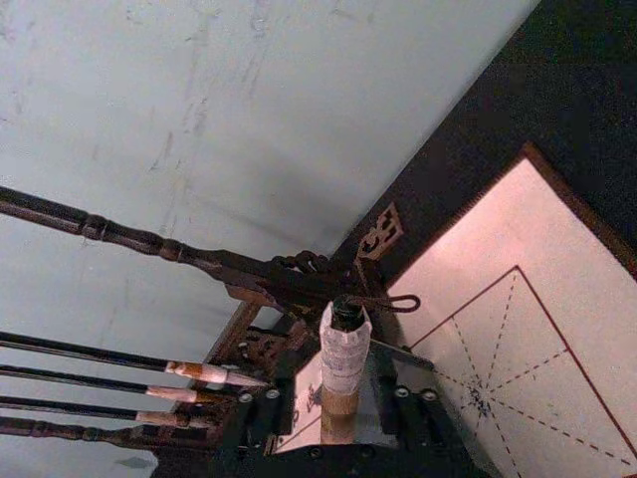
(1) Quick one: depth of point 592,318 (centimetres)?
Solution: 17.1 centimetres
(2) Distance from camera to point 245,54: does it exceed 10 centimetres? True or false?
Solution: True
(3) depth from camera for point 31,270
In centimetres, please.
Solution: 37.8 centimetres
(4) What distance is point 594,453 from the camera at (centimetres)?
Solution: 15.6 centimetres
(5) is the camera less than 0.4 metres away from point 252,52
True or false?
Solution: True
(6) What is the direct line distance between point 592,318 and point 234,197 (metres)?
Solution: 0.270 metres
